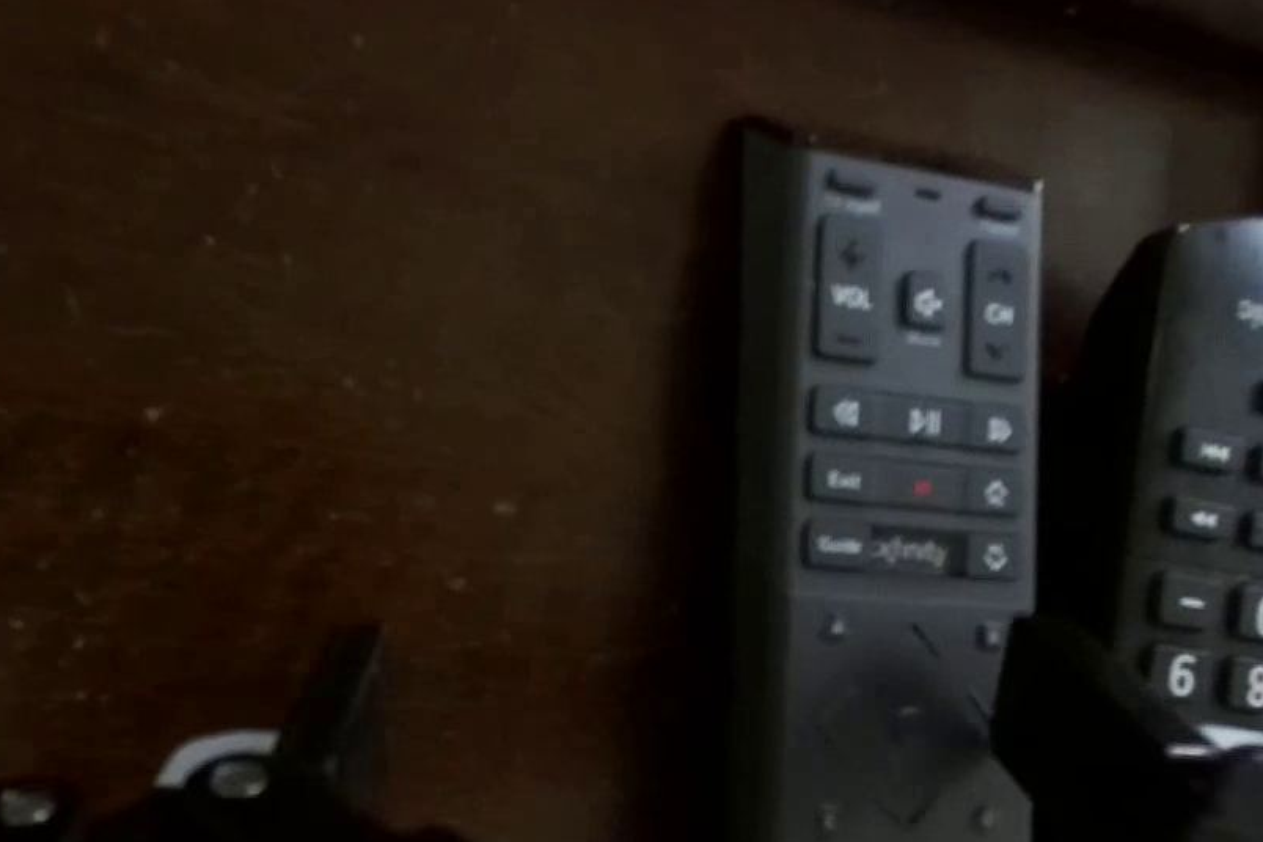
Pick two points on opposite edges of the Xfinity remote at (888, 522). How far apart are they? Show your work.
Real size ≈ 4.3 cm
Edges: (738, 520), (1032, 525)
Size in the image = √((1032 - 738)² + (525 - 520)²) = 294 px
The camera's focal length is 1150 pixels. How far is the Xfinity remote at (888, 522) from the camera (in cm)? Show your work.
Distance = focal length · real size / size in the image = 1150 · 4.3 / 294 = 16.8 cm
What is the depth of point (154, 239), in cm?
15.0
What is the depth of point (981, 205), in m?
0.165
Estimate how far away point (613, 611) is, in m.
0.169
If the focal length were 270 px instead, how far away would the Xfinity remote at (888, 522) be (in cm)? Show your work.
Distance = focal length · real size / size in the image = 270 · 4.3 / 294 = 3.9 cm
